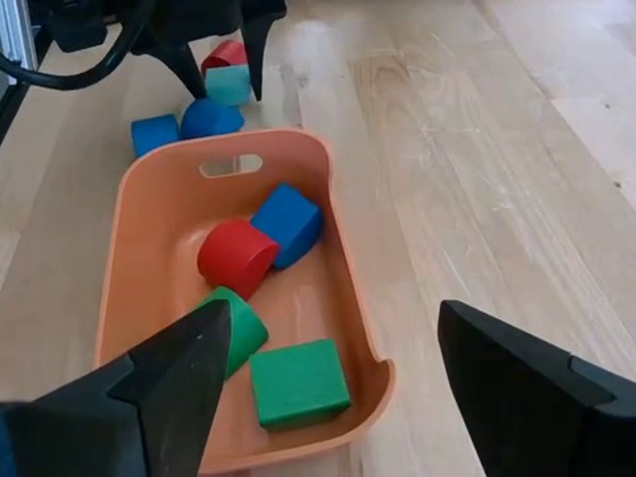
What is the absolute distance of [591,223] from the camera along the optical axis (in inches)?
10.14

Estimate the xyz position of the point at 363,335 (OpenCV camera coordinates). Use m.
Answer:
(0.018, 0.040, 0.178)

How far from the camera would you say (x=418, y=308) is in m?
0.225

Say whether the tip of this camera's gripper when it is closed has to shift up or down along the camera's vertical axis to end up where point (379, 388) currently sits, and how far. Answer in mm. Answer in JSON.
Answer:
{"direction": "down", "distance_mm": 35}

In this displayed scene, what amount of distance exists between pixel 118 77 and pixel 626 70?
41.7cm

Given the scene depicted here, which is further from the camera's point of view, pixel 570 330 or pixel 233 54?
pixel 233 54

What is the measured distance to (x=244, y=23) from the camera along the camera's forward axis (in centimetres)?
27.3

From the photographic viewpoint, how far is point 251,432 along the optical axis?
0.607 ft

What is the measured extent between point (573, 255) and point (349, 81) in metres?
0.209

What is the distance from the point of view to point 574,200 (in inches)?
10.58

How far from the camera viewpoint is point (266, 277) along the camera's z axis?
234mm

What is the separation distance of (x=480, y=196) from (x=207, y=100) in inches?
7.69

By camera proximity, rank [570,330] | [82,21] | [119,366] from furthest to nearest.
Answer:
1. [82,21]
2. [570,330]
3. [119,366]

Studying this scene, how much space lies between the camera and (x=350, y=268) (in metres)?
0.191

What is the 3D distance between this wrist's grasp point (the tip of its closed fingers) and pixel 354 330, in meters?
0.087

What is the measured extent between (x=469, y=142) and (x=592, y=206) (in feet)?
0.279

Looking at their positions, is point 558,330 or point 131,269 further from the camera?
point 558,330

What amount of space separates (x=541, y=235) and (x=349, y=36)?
0.254 metres

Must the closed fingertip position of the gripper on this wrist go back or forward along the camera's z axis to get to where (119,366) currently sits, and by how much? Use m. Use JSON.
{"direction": "back", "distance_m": 0.042}

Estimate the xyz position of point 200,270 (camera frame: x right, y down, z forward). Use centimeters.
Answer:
(-6.1, 1.7, 22.2)

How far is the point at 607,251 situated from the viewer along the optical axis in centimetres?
24.6

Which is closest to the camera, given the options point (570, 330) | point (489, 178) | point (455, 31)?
point (570, 330)

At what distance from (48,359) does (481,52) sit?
1.280 feet

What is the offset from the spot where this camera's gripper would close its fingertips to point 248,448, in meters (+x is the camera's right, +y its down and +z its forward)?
(-0.035, 0.071, 0.072)

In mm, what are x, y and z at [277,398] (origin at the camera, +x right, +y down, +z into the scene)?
(-17, 65, 173)

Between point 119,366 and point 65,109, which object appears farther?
point 65,109

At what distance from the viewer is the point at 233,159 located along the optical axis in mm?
231
